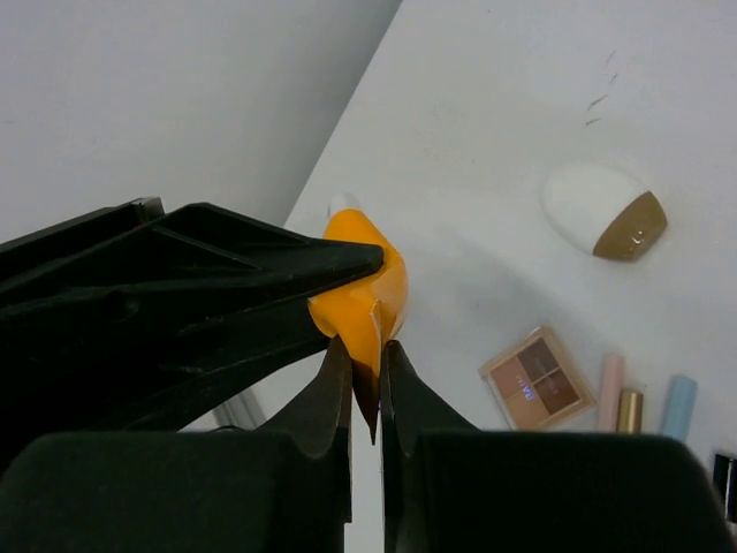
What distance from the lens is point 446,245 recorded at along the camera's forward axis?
446 millimetres

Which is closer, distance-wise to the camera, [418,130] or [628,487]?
[628,487]

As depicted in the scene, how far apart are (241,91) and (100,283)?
60.1 centimetres

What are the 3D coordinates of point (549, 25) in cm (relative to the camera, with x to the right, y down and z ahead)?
(16.3, -24.2, 42.4)

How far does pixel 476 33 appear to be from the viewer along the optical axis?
19.30 inches

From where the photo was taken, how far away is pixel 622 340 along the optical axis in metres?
0.313

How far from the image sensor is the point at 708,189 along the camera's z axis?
0.299m

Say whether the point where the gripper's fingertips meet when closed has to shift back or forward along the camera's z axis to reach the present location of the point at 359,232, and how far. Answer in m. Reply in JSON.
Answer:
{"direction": "forward", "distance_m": 0.022}

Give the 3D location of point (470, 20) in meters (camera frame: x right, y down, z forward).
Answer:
(0.104, -0.293, 0.502)

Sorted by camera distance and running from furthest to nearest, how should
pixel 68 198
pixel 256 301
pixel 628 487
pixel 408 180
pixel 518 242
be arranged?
1. pixel 68 198
2. pixel 408 180
3. pixel 518 242
4. pixel 256 301
5. pixel 628 487

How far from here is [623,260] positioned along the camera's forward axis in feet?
1.067

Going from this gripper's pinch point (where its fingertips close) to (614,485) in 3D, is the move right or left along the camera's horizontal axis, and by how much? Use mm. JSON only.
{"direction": "right", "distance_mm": 19}

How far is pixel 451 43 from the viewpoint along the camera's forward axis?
1.687ft

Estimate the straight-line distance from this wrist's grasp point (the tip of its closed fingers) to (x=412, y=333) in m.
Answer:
0.301

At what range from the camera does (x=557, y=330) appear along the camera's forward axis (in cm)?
34.6

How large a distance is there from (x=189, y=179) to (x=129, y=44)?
187 mm

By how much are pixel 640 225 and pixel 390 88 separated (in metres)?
0.377

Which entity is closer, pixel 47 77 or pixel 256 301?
pixel 256 301

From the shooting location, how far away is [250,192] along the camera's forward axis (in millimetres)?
737

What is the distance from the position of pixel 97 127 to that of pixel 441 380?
541 mm

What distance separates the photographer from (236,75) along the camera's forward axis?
25.20 inches

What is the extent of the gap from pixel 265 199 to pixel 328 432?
2.365 feet

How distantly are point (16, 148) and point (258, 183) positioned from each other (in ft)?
1.022

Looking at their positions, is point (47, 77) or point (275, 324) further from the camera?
point (47, 77)

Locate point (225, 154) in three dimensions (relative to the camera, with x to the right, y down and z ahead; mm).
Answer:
(-231, -193, 686)

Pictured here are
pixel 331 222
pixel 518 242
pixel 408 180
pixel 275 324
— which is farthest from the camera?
pixel 408 180

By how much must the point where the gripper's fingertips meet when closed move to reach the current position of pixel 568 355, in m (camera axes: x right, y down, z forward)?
(0.145, 0.033, 0.187)
